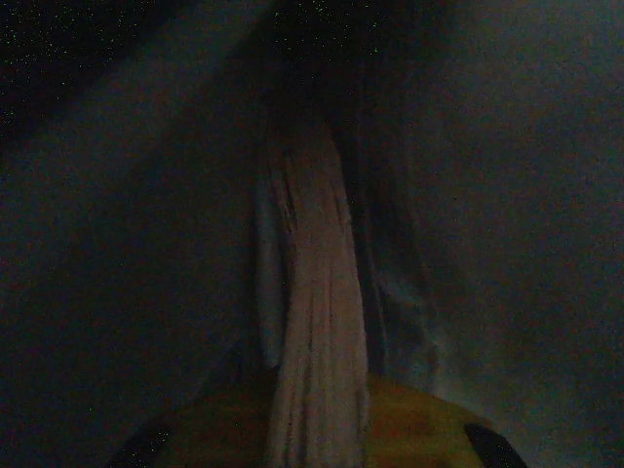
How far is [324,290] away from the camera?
8.7 cm

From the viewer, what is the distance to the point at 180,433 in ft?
0.199

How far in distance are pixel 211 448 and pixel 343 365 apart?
1.16 inches

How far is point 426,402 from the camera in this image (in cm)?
7.0

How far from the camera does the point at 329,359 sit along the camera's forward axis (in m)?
0.077

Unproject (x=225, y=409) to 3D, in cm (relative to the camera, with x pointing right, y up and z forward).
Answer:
(-1.5, -3.1, 6.8)

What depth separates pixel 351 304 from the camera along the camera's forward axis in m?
0.085

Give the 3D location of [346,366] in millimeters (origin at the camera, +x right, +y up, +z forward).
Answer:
(7, -26, 77)

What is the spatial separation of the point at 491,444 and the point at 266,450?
3.5 centimetres

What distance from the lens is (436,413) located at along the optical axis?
0.066m

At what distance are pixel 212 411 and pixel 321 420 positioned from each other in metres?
0.019

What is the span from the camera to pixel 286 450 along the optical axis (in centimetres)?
5.7

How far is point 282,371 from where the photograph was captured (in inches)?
2.94
